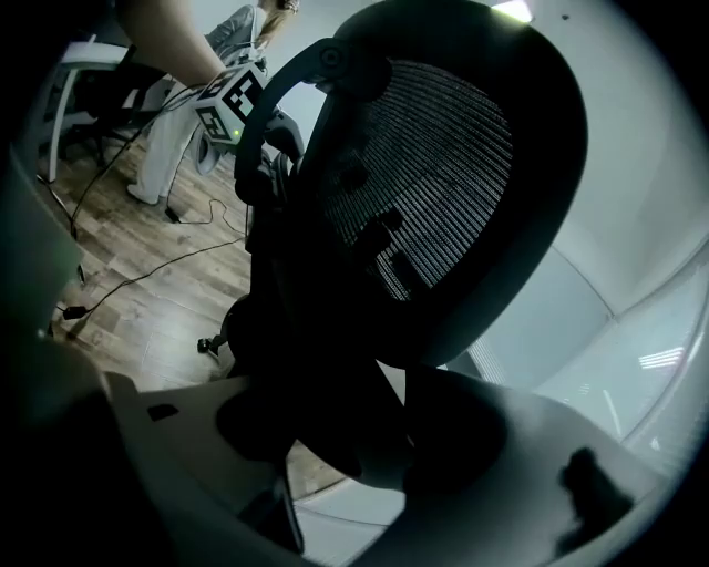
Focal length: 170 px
Q: Am I right that pixel (218, 263) is closer to the camera than pixel (219, 224), or not?
A: yes
Q: Depth reading at pixel (224, 264) (m)? Number only.
A: 1.116
Q: depth from camera for pixel (219, 234)
In m, please. Number only.
A: 1.217
Q: What depth would a depth sensor at the camera report for pixel (206, 227) (m)? Number only.
A: 1.121
Q: For this image, determine the depth of pixel (228, 289). In m, please. Number only.
A: 1.043
Q: Distance from pixel (219, 224) to pixel (219, 234) (m)? Number only.
A: 0.141
Q: Not the pixel distance, the real one: how far is pixel (224, 264) from pixel (228, 289) (m)? Number only.
A: 0.239
Q: How much is the distance from pixel (218, 263) to pixel (206, 227) (m)? Number only.
A: 0.399
